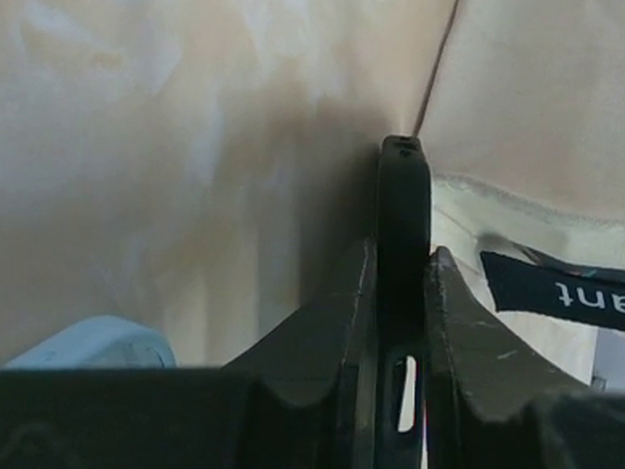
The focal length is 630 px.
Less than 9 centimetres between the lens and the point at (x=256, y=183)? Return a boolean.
false
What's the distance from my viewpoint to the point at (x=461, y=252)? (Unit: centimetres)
about 25.9 centimetres
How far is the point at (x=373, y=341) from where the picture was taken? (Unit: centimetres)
about 13.6 centimetres
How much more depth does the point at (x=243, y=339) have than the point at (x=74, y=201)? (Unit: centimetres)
about 4.8 centimetres
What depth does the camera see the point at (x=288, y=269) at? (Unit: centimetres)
about 17.7 centimetres
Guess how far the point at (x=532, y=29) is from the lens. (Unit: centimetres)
about 20.8 centimetres
